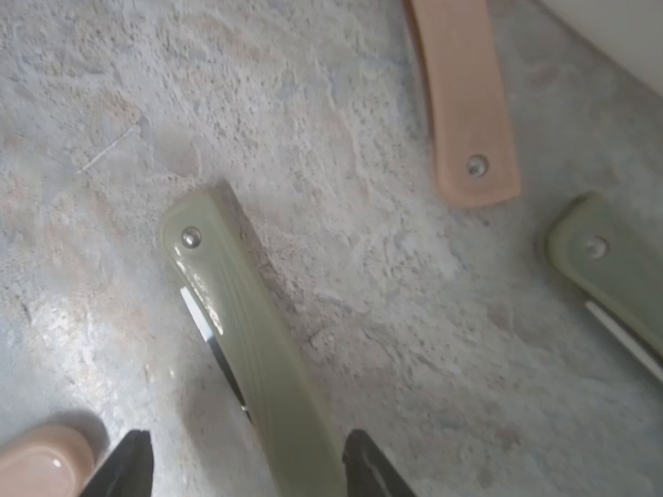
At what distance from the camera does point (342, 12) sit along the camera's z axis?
0.117 m

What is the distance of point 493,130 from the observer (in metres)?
0.116

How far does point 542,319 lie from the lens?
0.430 feet

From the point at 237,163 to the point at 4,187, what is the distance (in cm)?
7.8

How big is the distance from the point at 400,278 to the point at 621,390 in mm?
73

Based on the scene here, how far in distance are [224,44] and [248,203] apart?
4.8 cm

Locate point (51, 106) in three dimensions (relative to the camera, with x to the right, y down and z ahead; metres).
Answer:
(-0.092, -0.044, 0.102)

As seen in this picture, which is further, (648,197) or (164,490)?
(648,197)

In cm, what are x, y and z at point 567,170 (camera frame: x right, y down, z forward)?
(6.8, -2.2, 13.1)

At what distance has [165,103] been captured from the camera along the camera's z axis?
0.356 ft

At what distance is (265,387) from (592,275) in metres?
0.097

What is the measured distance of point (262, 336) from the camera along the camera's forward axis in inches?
4.02

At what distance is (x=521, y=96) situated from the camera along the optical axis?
0.127m

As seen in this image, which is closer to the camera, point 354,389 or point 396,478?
point 396,478

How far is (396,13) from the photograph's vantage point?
120 mm

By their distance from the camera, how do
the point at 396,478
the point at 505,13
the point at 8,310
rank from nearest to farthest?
1. the point at 396,478
2. the point at 8,310
3. the point at 505,13

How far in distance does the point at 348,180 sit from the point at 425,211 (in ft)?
0.083

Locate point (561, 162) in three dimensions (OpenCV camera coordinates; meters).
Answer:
(0.067, -0.025, 0.130)

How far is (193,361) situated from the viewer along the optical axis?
0.113 m

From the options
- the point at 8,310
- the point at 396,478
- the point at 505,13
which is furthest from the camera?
the point at 505,13

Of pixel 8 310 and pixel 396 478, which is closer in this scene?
pixel 396 478

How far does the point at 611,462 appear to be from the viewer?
13.7 centimetres

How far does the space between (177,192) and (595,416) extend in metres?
0.144
